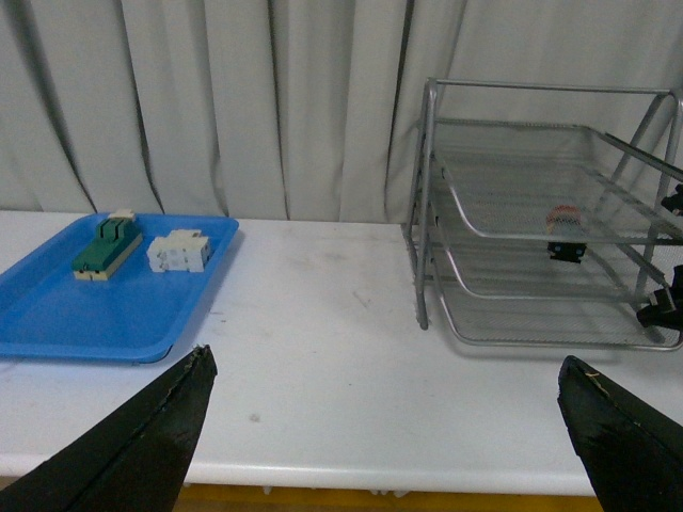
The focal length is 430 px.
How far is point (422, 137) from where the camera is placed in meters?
0.59

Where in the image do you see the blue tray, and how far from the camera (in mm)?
[64, 309], 532 mm

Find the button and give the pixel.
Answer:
[565, 226]

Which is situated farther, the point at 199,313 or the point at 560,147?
the point at 560,147

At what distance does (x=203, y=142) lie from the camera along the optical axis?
0.66m

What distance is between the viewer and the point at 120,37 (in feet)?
1.93

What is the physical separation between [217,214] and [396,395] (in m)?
0.47

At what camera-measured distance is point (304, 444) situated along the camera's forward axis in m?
0.37

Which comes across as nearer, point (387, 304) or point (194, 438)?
point (194, 438)

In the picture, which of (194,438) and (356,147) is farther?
(356,147)

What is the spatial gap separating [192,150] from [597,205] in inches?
24.18

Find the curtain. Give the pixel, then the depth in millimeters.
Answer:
[268, 107], 629 millimeters

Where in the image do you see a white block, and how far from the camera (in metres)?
(178, 253), 0.605 metres

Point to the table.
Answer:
(321,321)

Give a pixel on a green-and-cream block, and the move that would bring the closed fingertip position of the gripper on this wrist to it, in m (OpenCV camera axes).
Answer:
(108, 249), offset (-0.346, -0.041, 0.511)

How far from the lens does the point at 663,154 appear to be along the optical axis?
55.7 centimetres

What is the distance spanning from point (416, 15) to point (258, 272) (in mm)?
404

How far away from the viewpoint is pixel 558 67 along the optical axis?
0.59 metres

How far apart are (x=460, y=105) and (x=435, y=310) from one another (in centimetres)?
30.8

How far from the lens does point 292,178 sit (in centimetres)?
69.6

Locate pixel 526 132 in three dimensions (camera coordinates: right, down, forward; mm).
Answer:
(281, -197, 642)

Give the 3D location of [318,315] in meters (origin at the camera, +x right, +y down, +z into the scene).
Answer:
(-0.028, 0.066, 0.532)

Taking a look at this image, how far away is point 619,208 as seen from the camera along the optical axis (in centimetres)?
56.9
